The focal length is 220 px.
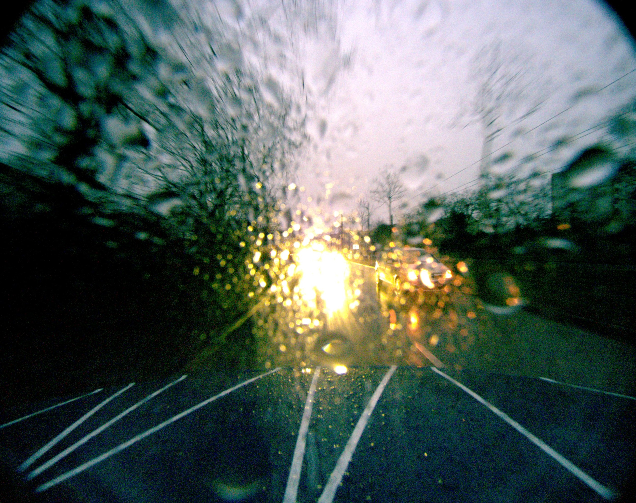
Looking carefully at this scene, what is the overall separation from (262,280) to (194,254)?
10.6ft

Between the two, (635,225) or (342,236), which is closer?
(635,225)

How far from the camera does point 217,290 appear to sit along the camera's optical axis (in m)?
7.18

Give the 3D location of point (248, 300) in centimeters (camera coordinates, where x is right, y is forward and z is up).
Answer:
(-222, 696, -145)

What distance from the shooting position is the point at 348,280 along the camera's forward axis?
494 inches

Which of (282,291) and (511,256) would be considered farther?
(511,256)

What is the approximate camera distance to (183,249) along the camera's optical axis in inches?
386

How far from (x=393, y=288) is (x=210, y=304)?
5974 mm

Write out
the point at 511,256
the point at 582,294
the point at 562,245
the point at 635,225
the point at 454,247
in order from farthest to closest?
1. the point at 454,247
2. the point at 511,256
3. the point at 562,245
4. the point at 635,225
5. the point at 582,294

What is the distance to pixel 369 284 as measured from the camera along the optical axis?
34.8ft

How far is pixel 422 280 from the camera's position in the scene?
766 centimetres

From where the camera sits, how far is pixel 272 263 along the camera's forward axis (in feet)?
64.0

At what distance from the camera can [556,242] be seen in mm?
25602

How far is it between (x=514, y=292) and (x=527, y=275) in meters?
6.14

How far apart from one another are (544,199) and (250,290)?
144ft

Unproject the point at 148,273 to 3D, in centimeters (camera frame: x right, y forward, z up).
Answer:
(-451, 590, -52)

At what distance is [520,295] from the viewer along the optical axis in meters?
6.69

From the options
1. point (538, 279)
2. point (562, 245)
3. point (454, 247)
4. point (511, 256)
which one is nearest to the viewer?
point (538, 279)

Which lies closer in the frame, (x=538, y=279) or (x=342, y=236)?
(x=538, y=279)

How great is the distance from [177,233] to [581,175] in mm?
103718

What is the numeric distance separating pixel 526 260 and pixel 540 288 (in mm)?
22196

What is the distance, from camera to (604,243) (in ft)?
68.6

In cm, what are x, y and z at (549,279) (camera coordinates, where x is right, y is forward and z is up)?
(1033, 1003, -113)
